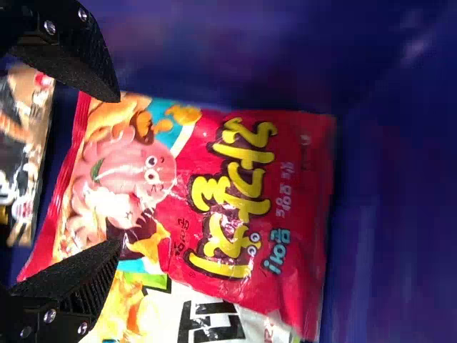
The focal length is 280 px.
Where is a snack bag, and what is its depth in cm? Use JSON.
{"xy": [213, 196], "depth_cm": 20.8}
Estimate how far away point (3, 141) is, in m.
0.262
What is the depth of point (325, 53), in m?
0.188
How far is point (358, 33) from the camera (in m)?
0.168
